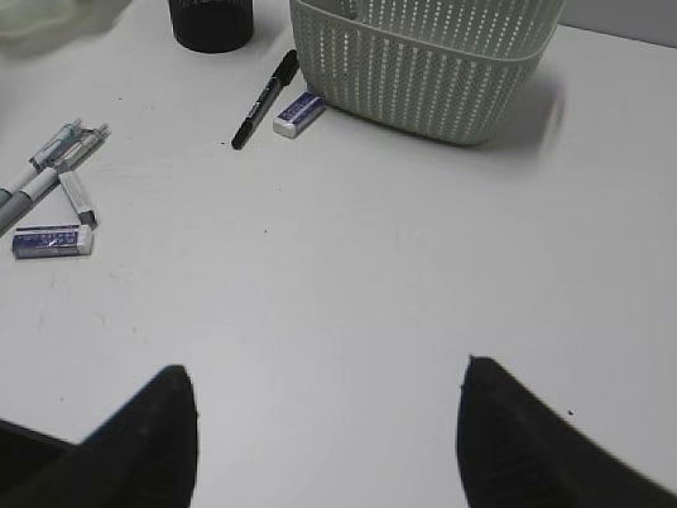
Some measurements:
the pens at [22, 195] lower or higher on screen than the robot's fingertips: Higher.
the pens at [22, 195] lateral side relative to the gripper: Left.
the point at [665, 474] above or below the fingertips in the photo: Below.
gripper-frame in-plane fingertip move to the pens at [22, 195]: Left: 22 cm, down: 6 cm.
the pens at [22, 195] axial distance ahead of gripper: 34 cm.
